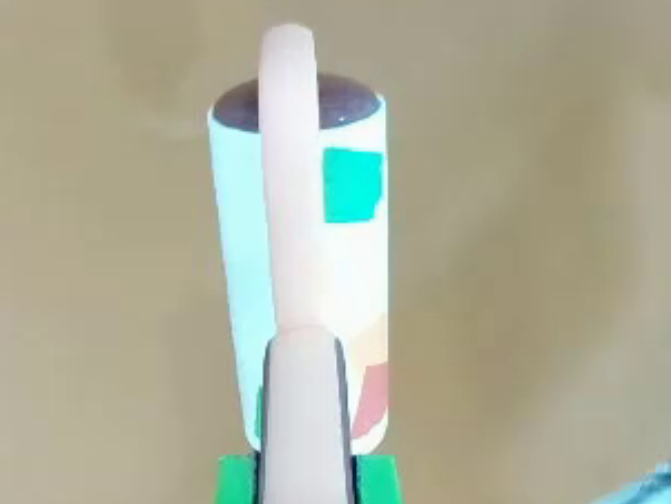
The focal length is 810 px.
> how far away is pixel <190, 451> from the camera in this shot
No need to be exact.
The camera is 17 in from pixel <190, 451>.
> Please report the distance between the lens and pixel <16, 259>. No need to be exact.
Its depth is about 14 in.
> I wonder if pixel <545, 476> is further away from the camera than pixel <297, 320>.
Yes
> Figure out whether pixel <565, 395> or pixel <112, 188> is nearer the camera.
Pixel <112, 188> is closer to the camera.
> What is the distance between the camera and pixel <128, 386>? No need to be exact.
Somewhere near 16 in.
> how far is pixel <297, 320> from pixel <128, 386> in real life
No need to be exact.
About 11 in apart.
